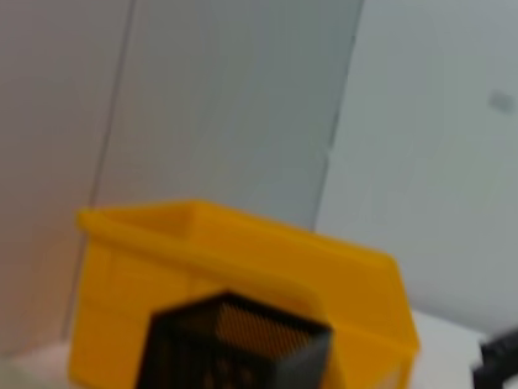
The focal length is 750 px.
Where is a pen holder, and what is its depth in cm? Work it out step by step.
Pixel: (223, 357)
Edge pixels: (143, 351), (328, 351)
Size in pixels = 328 - 143 = 185 px
Real size ≈ 9.4 cm
Distance from the camera = focal length * real size / size in pixels = 750 * 9.4 / 185 = 38.1 cm
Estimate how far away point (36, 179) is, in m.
0.521
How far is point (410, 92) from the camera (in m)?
0.907
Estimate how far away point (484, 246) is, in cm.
87.0
